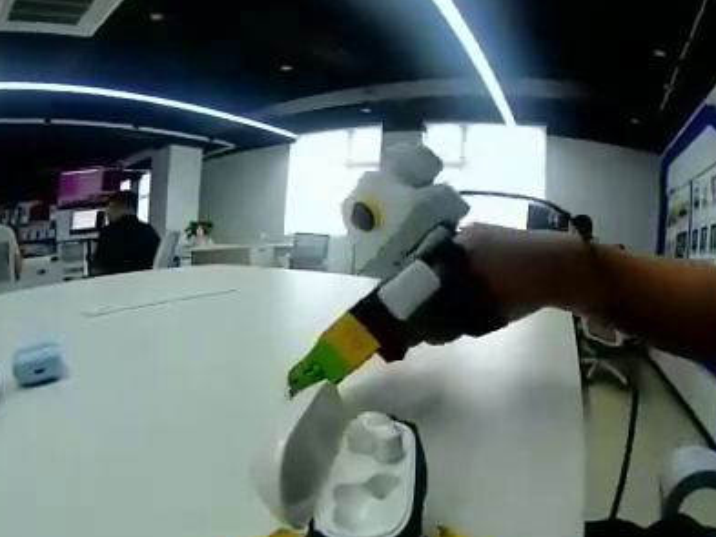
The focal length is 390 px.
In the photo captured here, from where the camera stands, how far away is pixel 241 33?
9.656 ft

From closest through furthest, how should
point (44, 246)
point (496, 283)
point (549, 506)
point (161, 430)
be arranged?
point (549, 506) < point (161, 430) < point (496, 283) < point (44, 246)

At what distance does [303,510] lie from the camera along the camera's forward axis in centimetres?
8.3

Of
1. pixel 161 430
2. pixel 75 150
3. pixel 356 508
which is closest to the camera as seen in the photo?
pixel 356 508

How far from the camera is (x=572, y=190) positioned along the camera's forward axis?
4038mm

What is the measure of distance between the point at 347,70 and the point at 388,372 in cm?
425.1

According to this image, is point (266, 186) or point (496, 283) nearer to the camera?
point (496, 283)

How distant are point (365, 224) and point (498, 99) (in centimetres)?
405.5

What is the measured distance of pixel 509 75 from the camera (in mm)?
3428

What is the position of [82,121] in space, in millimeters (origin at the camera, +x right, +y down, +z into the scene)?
(-3671, -2262, 4009)

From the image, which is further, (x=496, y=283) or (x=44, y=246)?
(x=44, y=246)

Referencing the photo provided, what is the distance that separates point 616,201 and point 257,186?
17.156ft

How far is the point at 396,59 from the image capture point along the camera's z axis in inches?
140.70

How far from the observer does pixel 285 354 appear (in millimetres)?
326

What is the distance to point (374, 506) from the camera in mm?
78

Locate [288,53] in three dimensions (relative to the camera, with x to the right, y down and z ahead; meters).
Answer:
(-0.688, -2.231, 3.450)

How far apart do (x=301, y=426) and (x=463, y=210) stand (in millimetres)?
202

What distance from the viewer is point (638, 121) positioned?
10.859 ft

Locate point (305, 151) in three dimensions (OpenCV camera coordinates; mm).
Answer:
(-820, -1866, 5872)

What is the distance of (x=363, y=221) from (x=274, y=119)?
18.505ft

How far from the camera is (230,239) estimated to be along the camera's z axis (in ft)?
20.771

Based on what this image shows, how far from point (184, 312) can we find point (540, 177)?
15.129 ft

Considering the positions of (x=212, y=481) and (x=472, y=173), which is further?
(x=472, y=173)
